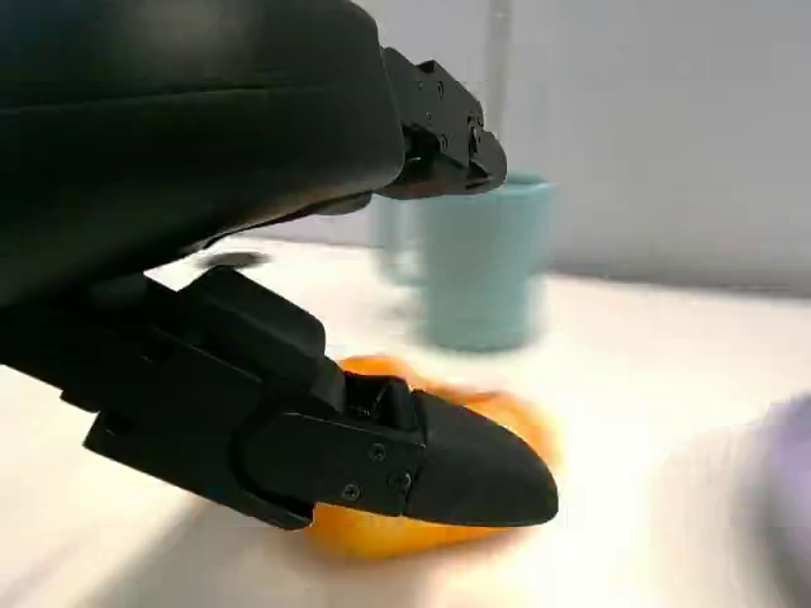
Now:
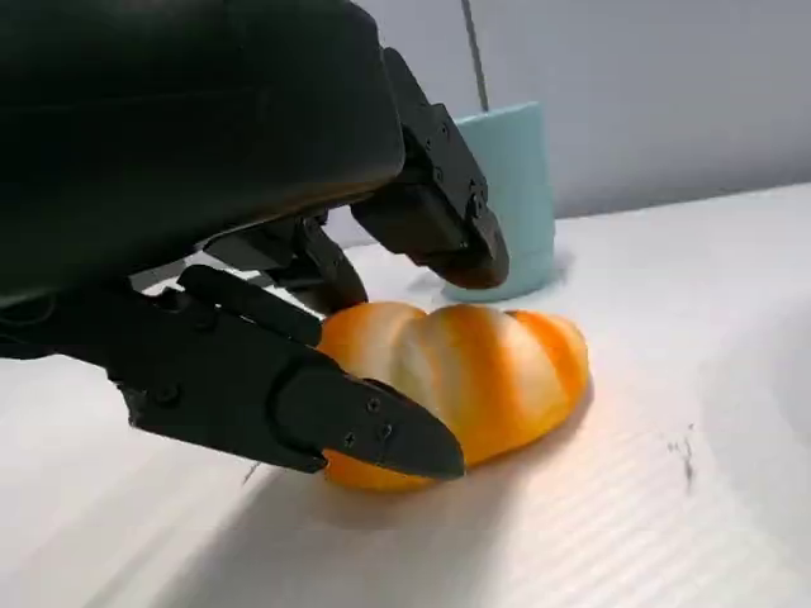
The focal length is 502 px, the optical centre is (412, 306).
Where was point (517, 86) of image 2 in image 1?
[526, 145]
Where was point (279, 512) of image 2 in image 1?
[246, 540]
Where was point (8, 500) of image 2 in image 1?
out of view
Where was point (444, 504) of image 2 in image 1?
[401, 566]
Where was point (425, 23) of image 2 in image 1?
[456, 60]
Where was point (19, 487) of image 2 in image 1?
out of view
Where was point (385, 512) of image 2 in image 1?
[347, 562]
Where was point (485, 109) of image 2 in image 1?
hidden
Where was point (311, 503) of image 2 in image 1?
[277, 537]
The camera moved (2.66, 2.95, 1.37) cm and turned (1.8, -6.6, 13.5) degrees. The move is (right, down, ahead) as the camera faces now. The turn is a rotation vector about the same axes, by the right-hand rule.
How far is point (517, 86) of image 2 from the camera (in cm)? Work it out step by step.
In image 1: (526, 145)
Lens distortion: small
With the camera's turn undone = (526, 145) rotated by (-1.8, 6.6, -13.5) degrees = (546, 128)
Parallax in y = 128 - 86 = 42 px
Pixels from centre = 128 - 306 = -178 px
Depth = (focal length · move down - pixels from centre · move ahead) / parallax = (502 · 2.95 - (-178) · 1.37) / 42 = (1480.9 - (-243.86)) / 42 = 1724.76 / 42 = 41.1 cm
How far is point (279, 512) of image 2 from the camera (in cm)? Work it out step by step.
In image 1: (246, 540)
Lens distortion: small
With the camera's turn undone = (246, 540) rotated by (-1.8, 6.6, -13.5) degrees = (365, 579)
Parallax in x = 365 - 279 = 86 px
Pixels from centre = 365 - 412 = -47 px
Depth = (focal length · move right - pixels from centre · move ahead) / parallax = (502 · 2.66 - (-47) · 1.37) / 86 = (1335.32 - (-64.39)) / 86 = 1399.71 / 86 = 16.3 cm
